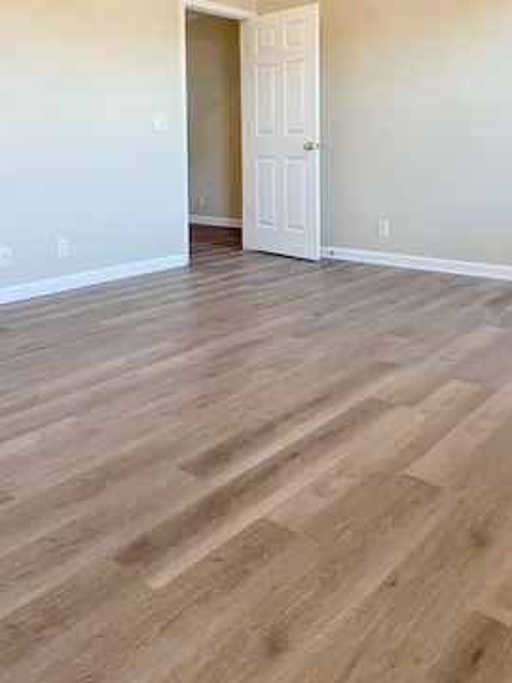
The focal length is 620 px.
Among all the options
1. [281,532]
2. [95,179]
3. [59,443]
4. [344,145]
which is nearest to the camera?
[281,532]

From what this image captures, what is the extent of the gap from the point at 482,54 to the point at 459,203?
3.67 feet

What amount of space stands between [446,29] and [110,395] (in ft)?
11.9

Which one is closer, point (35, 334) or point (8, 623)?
point (8, 623)

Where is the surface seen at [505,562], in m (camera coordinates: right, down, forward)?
(0.59, 0.48, 1.71)

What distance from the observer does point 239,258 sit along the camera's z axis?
211 inches

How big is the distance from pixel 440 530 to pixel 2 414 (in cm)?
158

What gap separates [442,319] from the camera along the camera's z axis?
3.60m

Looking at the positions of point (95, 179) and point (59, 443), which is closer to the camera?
point (59, 443)

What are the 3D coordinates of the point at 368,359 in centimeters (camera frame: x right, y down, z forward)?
(52, 3, 300)

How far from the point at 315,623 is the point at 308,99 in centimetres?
424

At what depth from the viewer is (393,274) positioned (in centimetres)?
475

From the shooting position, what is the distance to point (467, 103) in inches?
172

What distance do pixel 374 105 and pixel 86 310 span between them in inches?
111

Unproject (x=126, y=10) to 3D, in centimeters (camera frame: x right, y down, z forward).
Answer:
(-96, -244, 411)

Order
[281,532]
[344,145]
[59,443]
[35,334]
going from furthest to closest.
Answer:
[344,145] > [35,334] > [59,443] > [281,532]

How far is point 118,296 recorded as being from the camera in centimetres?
413

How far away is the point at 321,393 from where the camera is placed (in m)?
2.63

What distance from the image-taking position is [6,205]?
3.84 m

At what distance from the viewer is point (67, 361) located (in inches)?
118

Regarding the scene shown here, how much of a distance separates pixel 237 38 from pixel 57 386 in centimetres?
519

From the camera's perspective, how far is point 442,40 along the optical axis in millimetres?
4322

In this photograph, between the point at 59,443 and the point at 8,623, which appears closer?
the point at 8,623
